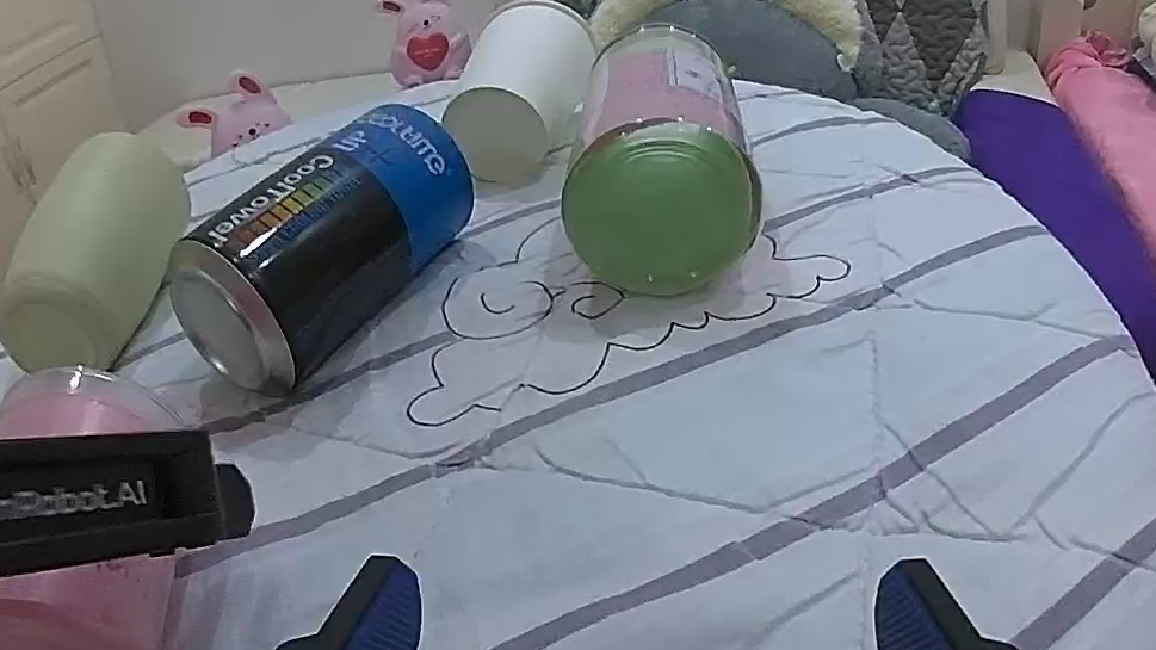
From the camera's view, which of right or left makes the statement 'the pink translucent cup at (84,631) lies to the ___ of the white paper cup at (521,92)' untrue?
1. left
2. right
2
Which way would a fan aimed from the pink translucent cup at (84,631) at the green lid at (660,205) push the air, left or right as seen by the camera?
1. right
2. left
1
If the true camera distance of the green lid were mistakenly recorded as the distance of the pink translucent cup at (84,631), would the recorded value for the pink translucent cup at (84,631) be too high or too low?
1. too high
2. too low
1
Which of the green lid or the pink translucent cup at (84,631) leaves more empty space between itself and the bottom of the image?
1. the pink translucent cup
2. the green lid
2
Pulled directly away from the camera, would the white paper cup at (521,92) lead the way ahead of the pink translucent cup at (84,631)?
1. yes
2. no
1
